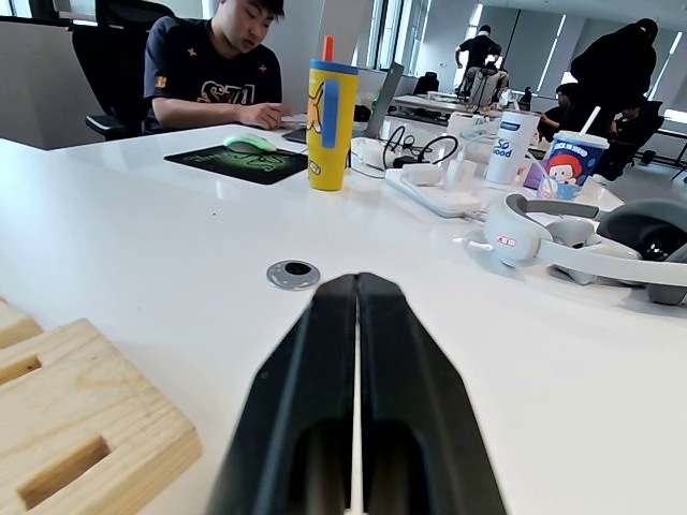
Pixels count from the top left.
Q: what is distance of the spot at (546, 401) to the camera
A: 248 millimetres
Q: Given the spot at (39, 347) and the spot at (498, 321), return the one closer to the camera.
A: the spot at (39, 347)
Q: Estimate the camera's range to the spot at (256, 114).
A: 1062 millimetres
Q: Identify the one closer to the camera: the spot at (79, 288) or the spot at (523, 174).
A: the spot at (79, 288)
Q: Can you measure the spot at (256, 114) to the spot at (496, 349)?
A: 1060 millimetres
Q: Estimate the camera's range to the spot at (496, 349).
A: 293 millimetres
